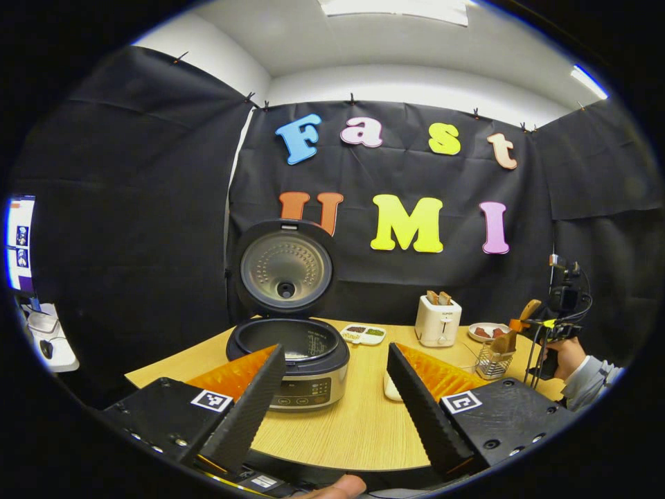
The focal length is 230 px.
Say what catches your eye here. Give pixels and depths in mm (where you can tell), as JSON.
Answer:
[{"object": "cooker", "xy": [289, 346], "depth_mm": 491}, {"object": "wire holder", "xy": [494, 360]}]

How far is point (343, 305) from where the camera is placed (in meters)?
1.00

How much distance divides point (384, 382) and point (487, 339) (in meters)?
0.45

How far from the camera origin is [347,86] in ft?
3.56

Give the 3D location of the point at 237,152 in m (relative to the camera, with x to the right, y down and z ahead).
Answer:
(-0.557, -0.635, 1.091)

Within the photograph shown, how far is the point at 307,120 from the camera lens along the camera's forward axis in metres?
1.08

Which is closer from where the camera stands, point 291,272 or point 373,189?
point 291,272

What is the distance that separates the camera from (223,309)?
108.1cm

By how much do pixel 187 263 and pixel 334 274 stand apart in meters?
0.82

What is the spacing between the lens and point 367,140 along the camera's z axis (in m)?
1.02

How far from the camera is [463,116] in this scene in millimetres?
905

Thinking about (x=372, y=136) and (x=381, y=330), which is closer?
(x=381, y=330)

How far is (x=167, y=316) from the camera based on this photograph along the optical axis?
0.80 meters

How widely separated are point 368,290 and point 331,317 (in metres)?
0.23

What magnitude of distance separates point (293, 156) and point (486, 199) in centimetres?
103.5

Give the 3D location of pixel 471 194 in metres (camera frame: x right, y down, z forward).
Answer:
(0.679, -0.313, 0.904)

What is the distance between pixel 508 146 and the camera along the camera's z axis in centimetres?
80.8

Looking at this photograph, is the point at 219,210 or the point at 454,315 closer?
the point at 454,315
